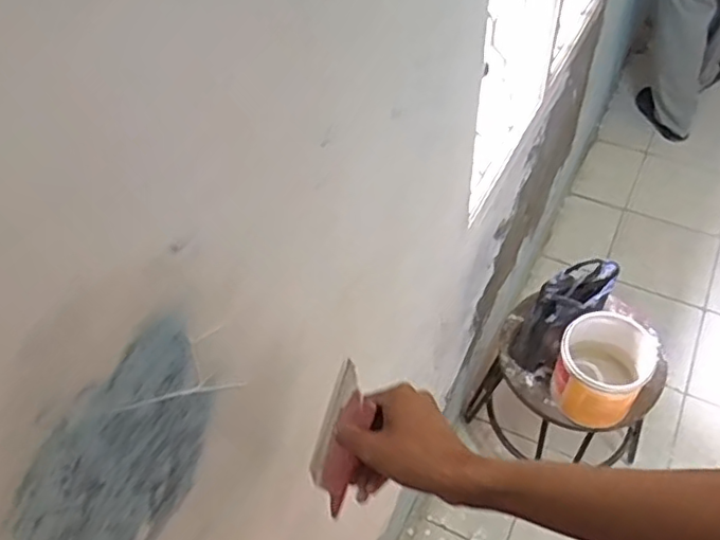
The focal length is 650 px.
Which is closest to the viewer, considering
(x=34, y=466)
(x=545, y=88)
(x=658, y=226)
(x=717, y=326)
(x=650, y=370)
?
(x=34, y=466)

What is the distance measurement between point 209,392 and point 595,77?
2028mm

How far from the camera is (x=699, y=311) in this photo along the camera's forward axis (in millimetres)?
1848

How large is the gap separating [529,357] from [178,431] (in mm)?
927

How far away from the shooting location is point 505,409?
5.425ft

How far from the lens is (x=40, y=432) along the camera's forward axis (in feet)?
1.161

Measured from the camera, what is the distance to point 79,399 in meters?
0.373

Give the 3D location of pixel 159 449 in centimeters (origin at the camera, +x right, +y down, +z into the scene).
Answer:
(-14.4, 12.9, 47.1)

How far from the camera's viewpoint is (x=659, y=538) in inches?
17.50

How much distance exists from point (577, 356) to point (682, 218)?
1.069 metres

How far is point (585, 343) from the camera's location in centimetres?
122.3

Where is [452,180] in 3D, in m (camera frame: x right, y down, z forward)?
(0.126, -0.122, 0.880)

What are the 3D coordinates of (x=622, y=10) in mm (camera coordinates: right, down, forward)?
(866, -858, 2124)

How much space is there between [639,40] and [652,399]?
1.747m

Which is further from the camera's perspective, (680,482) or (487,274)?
(487,274)

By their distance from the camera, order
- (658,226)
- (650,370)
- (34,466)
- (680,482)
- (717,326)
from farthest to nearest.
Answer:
(658,226), (717,326), (650,370), (680,482), (34,466)

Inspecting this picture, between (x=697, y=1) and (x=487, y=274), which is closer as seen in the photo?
(x=487, y=274)

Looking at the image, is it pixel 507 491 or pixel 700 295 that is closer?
pixel 507 491

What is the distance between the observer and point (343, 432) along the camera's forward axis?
1.808 ft

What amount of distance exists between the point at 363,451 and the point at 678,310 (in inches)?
63.41

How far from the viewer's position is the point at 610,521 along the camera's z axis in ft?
1.498

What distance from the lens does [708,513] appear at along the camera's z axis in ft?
1.414

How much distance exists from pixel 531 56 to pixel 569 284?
43.0 cm
